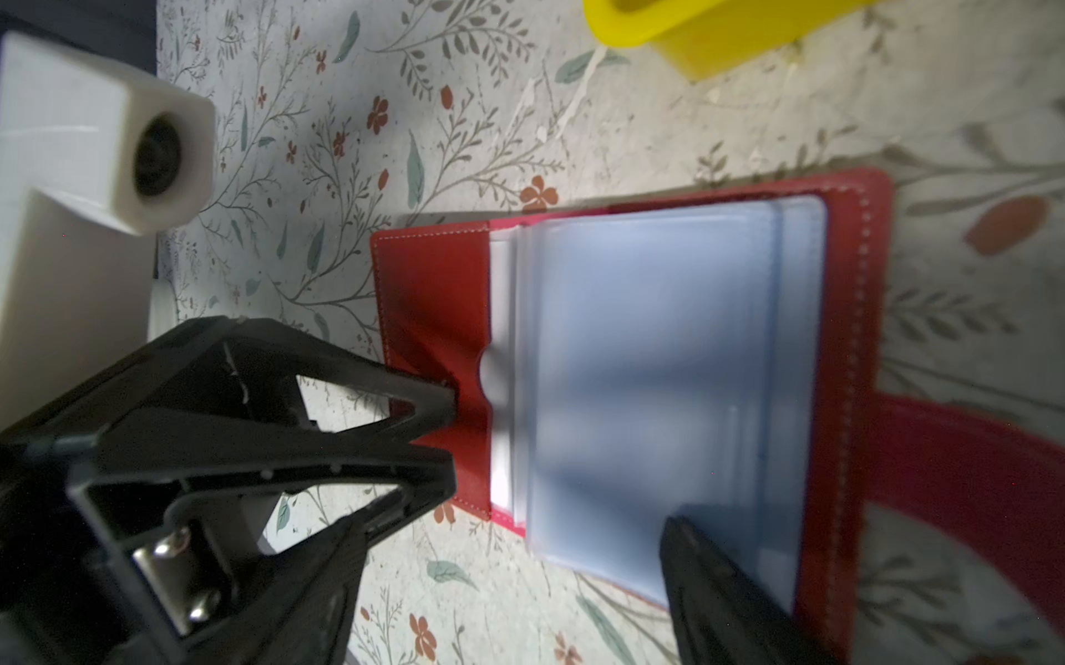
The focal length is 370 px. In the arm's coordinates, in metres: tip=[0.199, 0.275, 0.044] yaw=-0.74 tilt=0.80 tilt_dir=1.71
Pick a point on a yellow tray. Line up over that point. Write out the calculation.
Yellow tray: at (708, 35)
Spot straight below the gripper: (563, 500)
Offset right in the picture ≈ 0.044 m
Offset up in the picture ≈ 0.103 m
Picture right, in the arm's axes = (cos(yaw), sin(yaw)) = (cos(-0.74), sin(-0.74)) = (0.738, -0.674)
Picture up, in the arm's axes = (-sin(yaw), cos(yaw)) = (0.674, 0.738)
Move = offset right · picture right + offset up · picture up = 0.044 · (0.738, -0.674) + 0.103 · (0.674, 0.738) = (0.102, 0.046) m
New position = tip + move = (0.199, 0.275) + (0.102, 0.046) = (0.301, 0.321) m
Length of the move = √(0.102² + 0.046²) = 0.112 m
Lined up already (within 0.02 m)? 0.112 ≥ 0.02, so no
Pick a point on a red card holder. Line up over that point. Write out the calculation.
Red card holder: at (430, 261)
Spot straight below the gripper: (563, 500)
Offset right in the picture ≈ -0.060 m
Offset up in the picture ≈ 0.075 m
Picture right, in the arm's axes = (cos(yaw), sin(yaw)) = (cos(-0.74), sin(-0.74)) = (0.738, -0.674)
Picture up, in the arm's axes = (-sin(yaw), cos(yaw)) = (0.674, 0.738)
Move = offset right · picture right + offset up · picture up = -0.060 · (0.738, -0.674) + 0.075 · (0.674, 0.738) = (0.006, 0.096) m
New position = tip + move = (0.199, 0.275) + (0.006, 0.096) = (0.205, 0.371) m
Length of the move = √(0.006² + 0.096²) = 0.096 m
Lined up already (within 0.02 m)? 0.096 ≥ 0.02, so no
